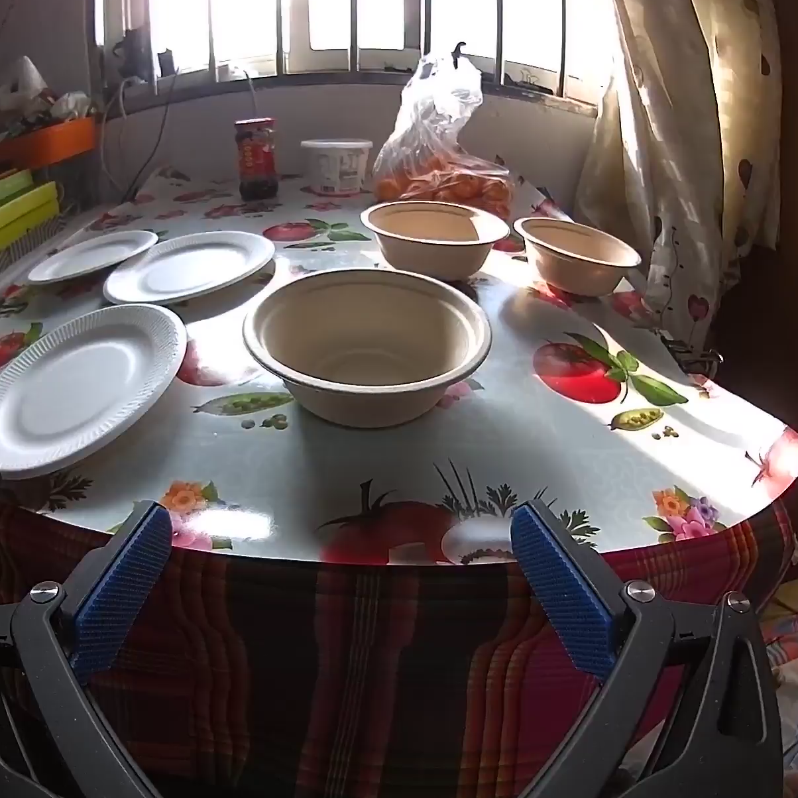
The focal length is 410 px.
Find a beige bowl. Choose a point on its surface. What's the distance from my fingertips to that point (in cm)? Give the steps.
Where the fingertips would meet: pixel (341, 499), depth ≈ 12.9 cm
Beige bowl: pixel (366, 347), depth ≈ 26.8 cm
Forward = object depth - fingertip depth = 26.8 - 12.9 = 13.9 cm
Right of the fingertips ≈ 1.7 cm
Down from the fingertips ≈ -6.2 cm
Distance = √(forward² + right² + down²) = √(13.9² + 1.7² + (-6.2)²) = 15.3 cm
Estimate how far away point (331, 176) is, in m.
0.59
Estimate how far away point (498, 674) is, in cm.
13.5
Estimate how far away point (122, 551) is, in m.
0.08
